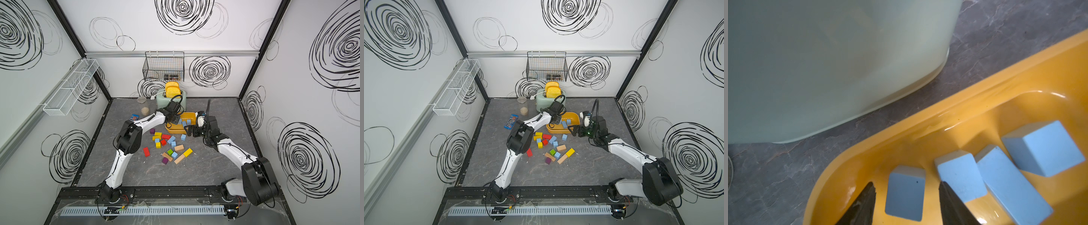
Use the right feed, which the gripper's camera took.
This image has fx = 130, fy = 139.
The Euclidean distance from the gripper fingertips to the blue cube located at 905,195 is one centimetre.
